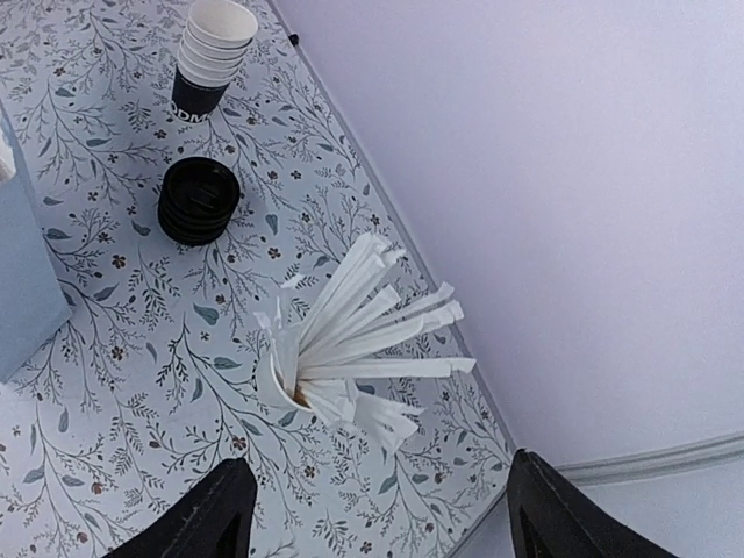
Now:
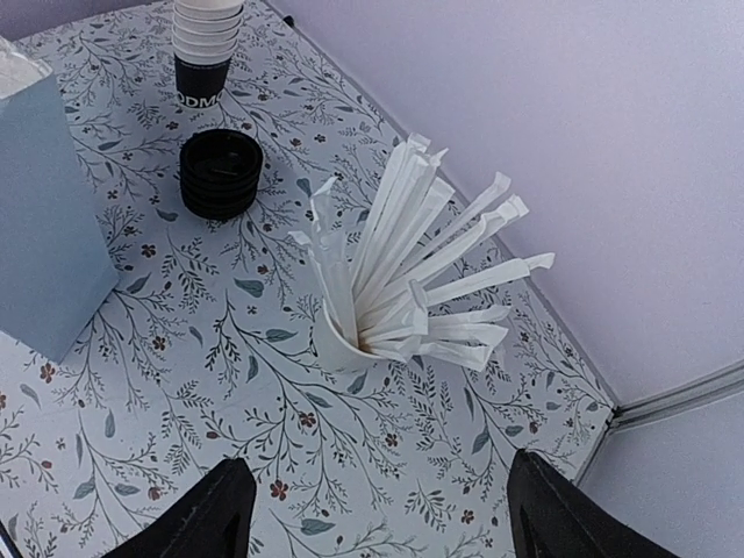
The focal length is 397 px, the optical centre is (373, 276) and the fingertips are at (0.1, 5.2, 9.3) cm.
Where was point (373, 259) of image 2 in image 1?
[321, 325]
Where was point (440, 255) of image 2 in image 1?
[379, 339]
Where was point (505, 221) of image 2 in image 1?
[440, 325]
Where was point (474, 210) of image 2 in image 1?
[416, 307]
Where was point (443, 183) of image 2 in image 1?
[392, 290]
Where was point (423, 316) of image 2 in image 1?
[352, 408]
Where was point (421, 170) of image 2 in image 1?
[377, 268]
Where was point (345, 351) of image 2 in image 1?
[283, 399]
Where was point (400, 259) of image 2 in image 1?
[344, 336]
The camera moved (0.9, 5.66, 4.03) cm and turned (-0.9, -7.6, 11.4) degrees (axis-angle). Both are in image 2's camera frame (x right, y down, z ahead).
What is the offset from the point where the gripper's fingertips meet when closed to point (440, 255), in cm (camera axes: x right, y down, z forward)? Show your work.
Match in image 1: (379, 339)
Lens distortion: small
With the camera's turn undone = (379, 339) rotated by (0.9, 7.6, -11.4) degrees = (444, 326)
Shift in y = 326 - 255 = 71 px
Pixels from centre = 326 - 276 = 50 px
Depth = (focal length * move down - pixels from centre * move ahead) / shift = (397 * 5.66 - 50 * 4.03) / 71 = (2247.02 - 201.5) / 71 = 2045.52 / 71 = 28.8 cm
Right of the camera = (x - centre x) * depth / focal length = (440 - 373) * 28.8 / 397 = 4.9 cm
Down from the camera = (y - centre y) * depth / focal length = (255 - 276) * 28.8 / 397 = -1.5 cm
Offset = (right, down, depth) - fingertips = (4.9, -1.5, 28.8) - (0.1, 5.2, 9.3) = (4.8, -6.7, 19.5) cm
Between the fingers? no
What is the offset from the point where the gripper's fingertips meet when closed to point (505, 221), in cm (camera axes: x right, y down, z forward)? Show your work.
Match in image 1: (440, 325)
Lens distortion: small
With the camera's turn undone = (440, 325) rotated by (0.9, 7.6, -11.4) degrees = (503, 300)
Shift in y = 300 - 221 = 79 px
Pixels from centre = 300 - 276 = 24 px
Depth = (focal length * move down - pixels from centre * move ahead) / shift = (397 * 5.66 - 24 * 4.03) / 79 = (2247.02 - 96.72) / 79 = 2150.3 / 79 = 27.2 cm
Right of the camera: about 9.4 cm
Down from the camera: about -3.9 cm
Offset = (right, down, depth) - fingertips = (9.4, -3.9, 27.2) - (0.1, 5.2, 9.3) = (9.3, -9.1, 17.9) cm
Between the fingers? no
